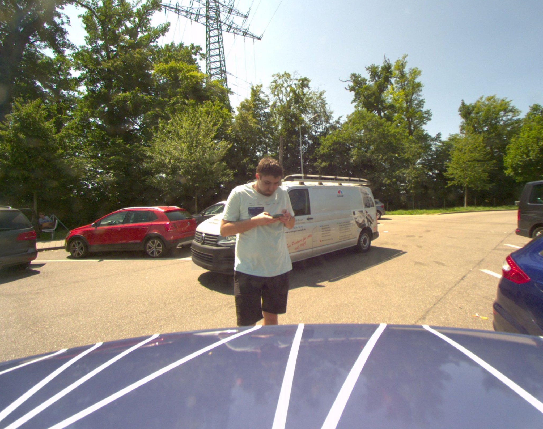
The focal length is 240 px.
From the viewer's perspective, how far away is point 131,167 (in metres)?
22.8

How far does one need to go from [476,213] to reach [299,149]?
1900 cm

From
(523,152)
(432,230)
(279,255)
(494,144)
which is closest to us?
(279,255)

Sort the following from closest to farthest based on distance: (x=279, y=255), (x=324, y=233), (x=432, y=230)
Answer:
(x=279, y=255) < (x=324, y=233) < (x=432, y=230)

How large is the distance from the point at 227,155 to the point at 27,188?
13.0 meters

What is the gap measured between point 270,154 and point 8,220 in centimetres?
2477

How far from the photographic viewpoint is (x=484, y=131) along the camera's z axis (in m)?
32.9

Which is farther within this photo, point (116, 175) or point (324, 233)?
point (116, 175)

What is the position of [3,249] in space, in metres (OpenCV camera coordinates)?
(-5.77, 0.73, 6.18)

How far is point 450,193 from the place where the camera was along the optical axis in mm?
30998

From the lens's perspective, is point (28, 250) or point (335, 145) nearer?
point (28, 250)

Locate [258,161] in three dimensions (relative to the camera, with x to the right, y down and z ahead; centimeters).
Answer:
(-111, -552, 2545)

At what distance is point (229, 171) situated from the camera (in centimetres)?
1972

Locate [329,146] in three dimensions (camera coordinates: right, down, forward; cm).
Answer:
(660, -751, 2591)

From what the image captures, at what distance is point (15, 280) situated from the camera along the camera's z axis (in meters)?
6.58

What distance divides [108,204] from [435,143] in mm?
42760

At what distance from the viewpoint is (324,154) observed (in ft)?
85.3

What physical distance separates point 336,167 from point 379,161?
487 cm

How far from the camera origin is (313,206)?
5295 mm

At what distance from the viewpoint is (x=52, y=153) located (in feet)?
44.6

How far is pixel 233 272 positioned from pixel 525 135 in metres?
36.0

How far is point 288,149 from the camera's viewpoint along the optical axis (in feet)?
93.7
